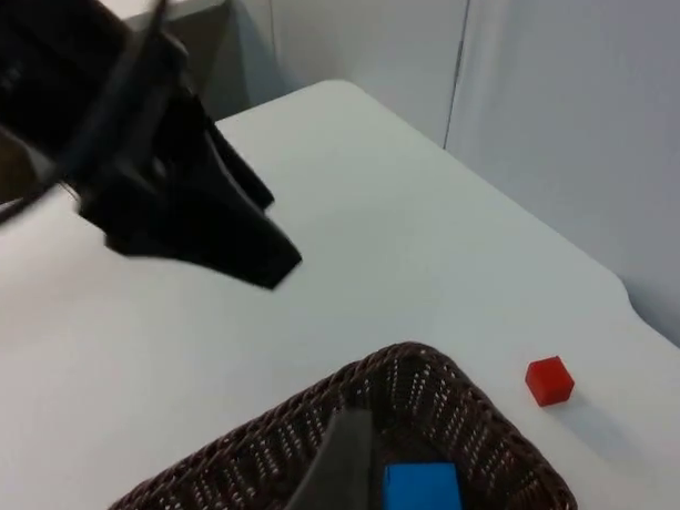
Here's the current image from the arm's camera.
Prompt: Estimate, in the real 3D scene, the distance from point (40, 483) to the big blue cube seen at (420, 492). Report lengths in m. Number only.
Response: 0.297

Prompt: From where this photo was taken, how far away is the counter seen at (365, 220) (m)? Number only.
Response: 0.748

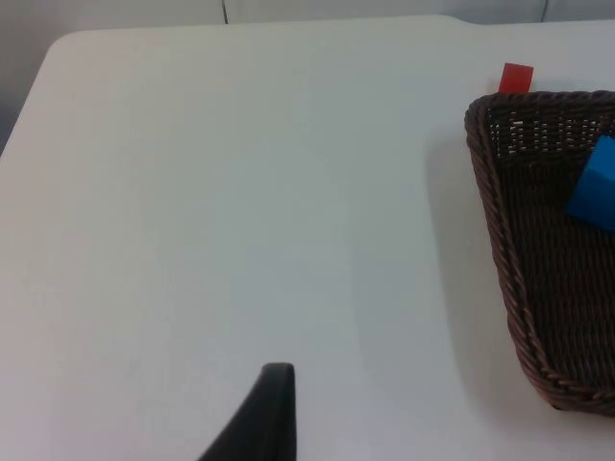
Prompt: Estimate, in the real 3D scene, the distance from the basket seen at (495, 221) to the large blue block seen at (596, 187). Report lengths in m. Number only.
Response: 0.101

Prompt: From where this photo was taken, how far away is the large blue block seen at (596, 187) (m)? Number only.
Response: 0.466

